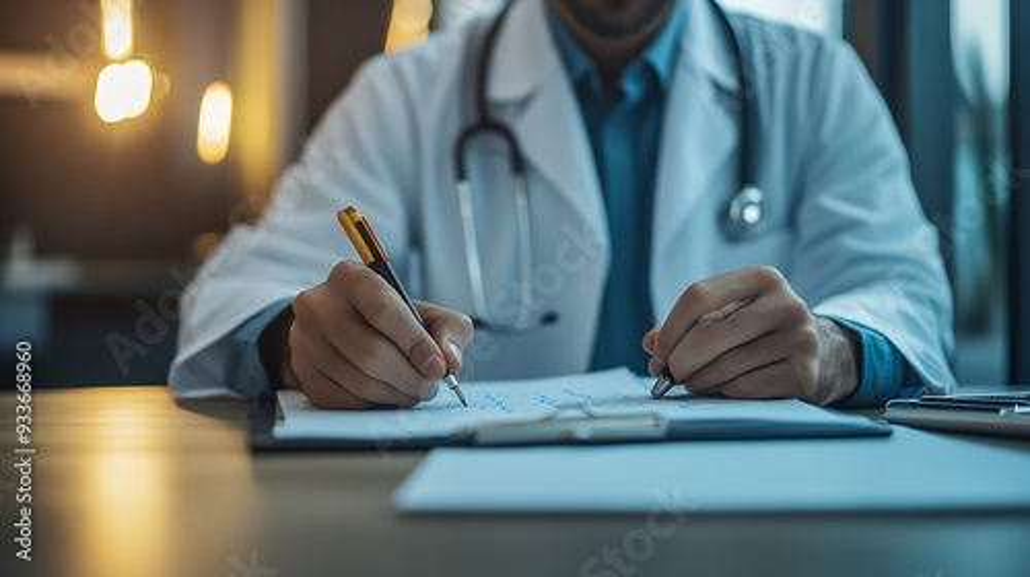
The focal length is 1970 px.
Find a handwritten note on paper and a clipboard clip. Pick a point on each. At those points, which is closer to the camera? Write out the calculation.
Handwritten note on paper: at (518, 406), depth ≈ 110.3 cm
Clipboard clip: at (573, 429), depth ≈ 96.1 cm
Compare the depths: 96.1 < 110.3
Answer: clipboard clip
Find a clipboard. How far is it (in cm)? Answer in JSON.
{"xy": [571, 429], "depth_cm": 96.1}
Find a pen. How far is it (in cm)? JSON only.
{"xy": [384, 268], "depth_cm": 115.0}
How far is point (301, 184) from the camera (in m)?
1.710
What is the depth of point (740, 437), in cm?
98.6
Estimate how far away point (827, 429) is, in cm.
99.0
